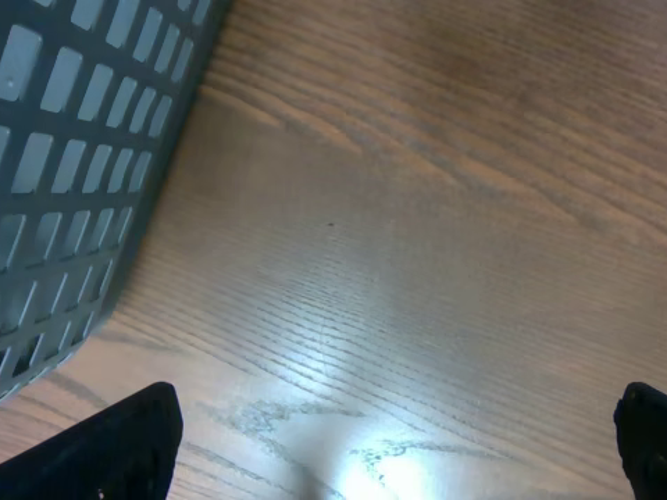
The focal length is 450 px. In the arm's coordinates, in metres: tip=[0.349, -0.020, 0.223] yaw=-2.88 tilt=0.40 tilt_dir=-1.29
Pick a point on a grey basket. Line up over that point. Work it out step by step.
Grey basket: at (74, 71)
Where the gripper would land: (396, 279)
Offset right in the picture ≈ -0.131 m
Offset up in the picture ≈ 0.101 m
Picture right, in the arm's axes = (cos(yaw), sin(yaw)) = (cos(-2.88), sin(-2.88)) = (-0.966, -0.259)
Picture up, in the arm's axes = (-sin(yaw), cos(yaw)) = (0.259, -0.966)
Move = offset right * picture right + offset up * picture up = -0.131 * (-0.966, -0.259) + 0.101 * (0.259, -0.966) = (0.153, -0.064) m
Goal = tip + move = (0.349, -0.020) + (0.153, -0.064) = (0.502, -0.084) m
Length of the move = sqrt(0.153^2 + (-0.064)^2) = 0.166 m
Lined up before the move (within 0.02 m)? 0.166 >= 0.02, so no
